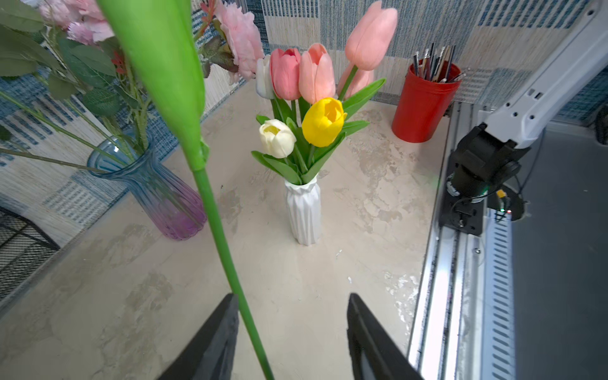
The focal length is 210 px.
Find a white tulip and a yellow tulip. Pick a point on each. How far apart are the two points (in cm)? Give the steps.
White tulip: at (277, 137), depth ≈ 18.7 cm
Yellow tulip: at (324, 119), depth ≈ 16.9 cm
Gap across the image ≈ 4.0 cm
Depth gap = 18.7 − 16.9 = 1.8 cm
Straight-line distance = √(gap across the image² + depth gap²) = √(4.0² + 1.8²) = 4.4 cm
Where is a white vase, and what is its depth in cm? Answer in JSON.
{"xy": [302, 197], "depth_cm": 31.4}
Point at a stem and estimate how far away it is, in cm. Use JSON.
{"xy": [226, 259], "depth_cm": 10.2}
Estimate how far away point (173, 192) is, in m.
0.400
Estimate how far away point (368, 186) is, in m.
0.504
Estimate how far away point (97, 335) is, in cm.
38.5
